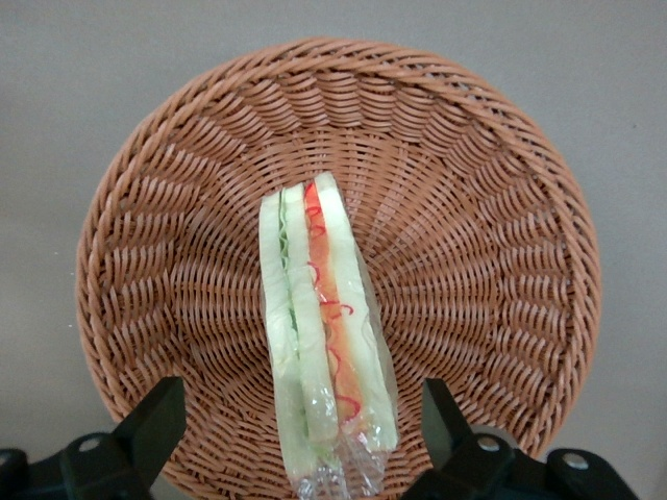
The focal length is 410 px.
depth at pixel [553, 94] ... 25.5 cm
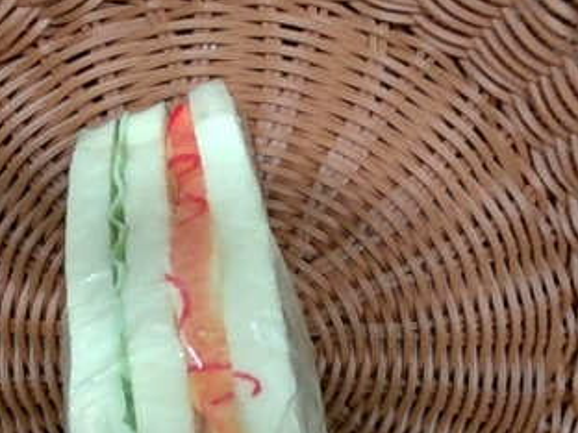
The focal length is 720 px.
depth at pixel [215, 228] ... 16.1 cm
